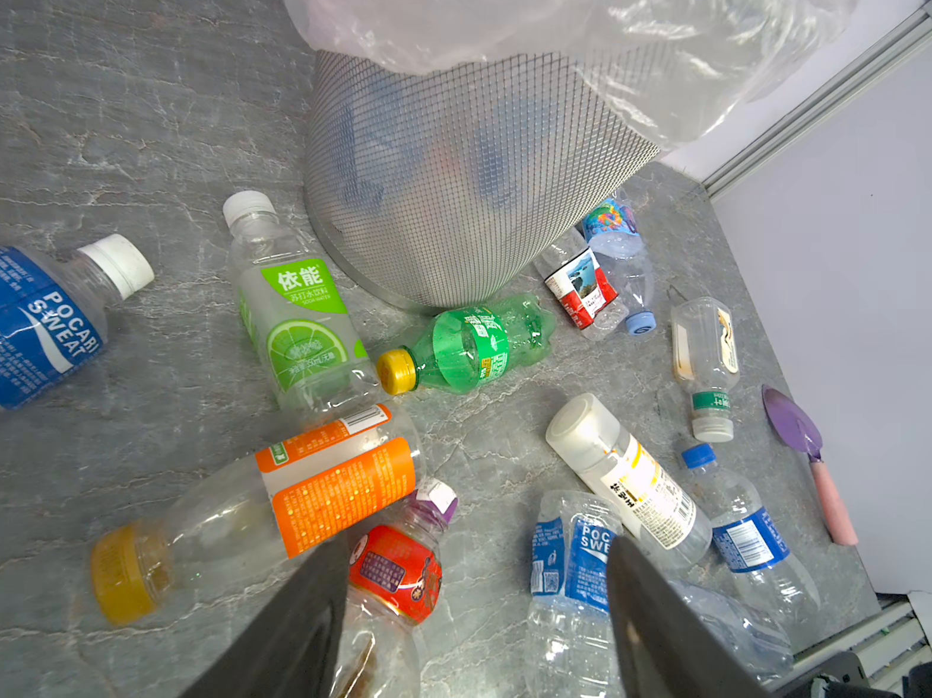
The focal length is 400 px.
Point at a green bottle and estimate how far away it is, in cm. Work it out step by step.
Pixel: (478, 340)
Opposite edges: (451, 311), (482, 383)
Size in pixels = sqrt((482 - 451)^2 + (383 - 311)^2) = 78 px
True size: about 5.8 cm
Depth = focal length * true size / size in pixels = 400 * 5.8 / 78 = 29.7 cm
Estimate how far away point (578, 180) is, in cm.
22.6
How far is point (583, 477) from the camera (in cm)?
34.8
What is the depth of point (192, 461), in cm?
23.8
